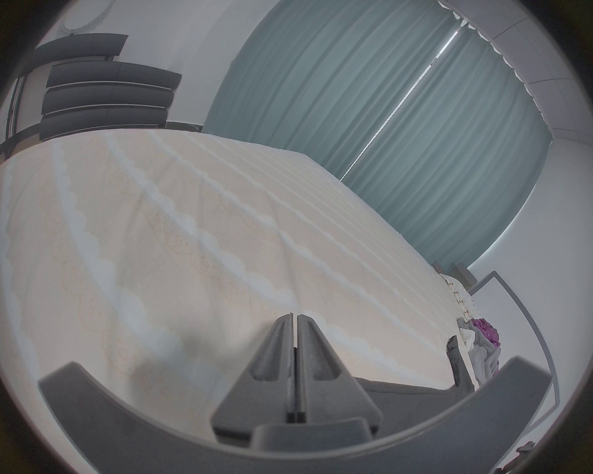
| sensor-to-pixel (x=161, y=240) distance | 98 millimetres |
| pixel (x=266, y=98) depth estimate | 1179 millimetres |
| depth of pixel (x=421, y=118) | 885 millimetres |
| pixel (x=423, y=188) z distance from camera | 1109 millimetres |
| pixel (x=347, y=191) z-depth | 852 millimetres |
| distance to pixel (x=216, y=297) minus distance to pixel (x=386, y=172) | -1063 millimetres |
